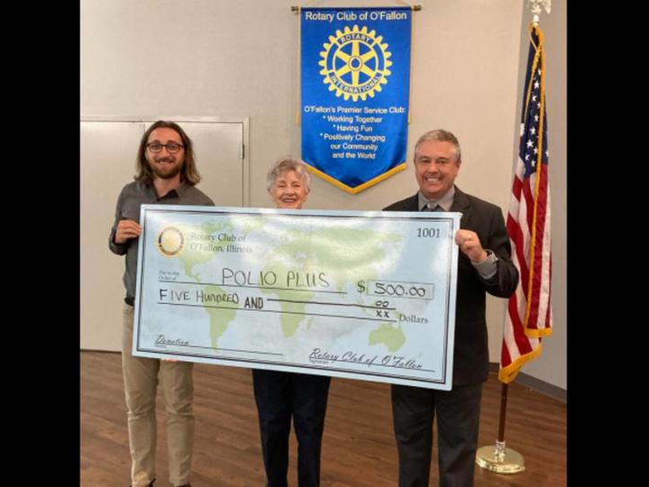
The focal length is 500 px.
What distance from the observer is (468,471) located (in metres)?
1.79

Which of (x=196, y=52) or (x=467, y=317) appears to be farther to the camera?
(x=196, y=52)

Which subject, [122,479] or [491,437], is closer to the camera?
[122,479]

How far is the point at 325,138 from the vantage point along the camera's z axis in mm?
4113

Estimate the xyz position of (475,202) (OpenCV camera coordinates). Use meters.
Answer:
(0.55, -0.15, 1.79)

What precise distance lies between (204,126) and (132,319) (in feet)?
8.25

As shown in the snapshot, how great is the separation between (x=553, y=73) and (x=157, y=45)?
10.6 feet

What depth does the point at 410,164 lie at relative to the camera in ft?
13.4

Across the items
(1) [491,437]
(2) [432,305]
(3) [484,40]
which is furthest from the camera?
(3) [484,40]

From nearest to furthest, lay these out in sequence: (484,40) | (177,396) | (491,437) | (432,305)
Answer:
(432,305), (177,396), (491,437), (484,40)

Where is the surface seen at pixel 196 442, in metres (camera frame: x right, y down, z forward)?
(-0.72, 1.13, 2.81)

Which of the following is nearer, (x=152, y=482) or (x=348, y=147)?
(x=152, y=482)

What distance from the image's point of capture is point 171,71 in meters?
4.25

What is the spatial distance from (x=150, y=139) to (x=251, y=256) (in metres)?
0.69

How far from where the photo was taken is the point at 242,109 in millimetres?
4214

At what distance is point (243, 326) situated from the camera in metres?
1.88

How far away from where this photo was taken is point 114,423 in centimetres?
306

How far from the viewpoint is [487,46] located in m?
3.92

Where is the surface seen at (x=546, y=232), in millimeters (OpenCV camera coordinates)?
(1161, -59, 2592)

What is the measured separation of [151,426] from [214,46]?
125 inches

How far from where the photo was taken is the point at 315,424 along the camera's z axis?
1.86 m

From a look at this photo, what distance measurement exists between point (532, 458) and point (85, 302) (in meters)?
3.81

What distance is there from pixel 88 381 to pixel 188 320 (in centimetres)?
240
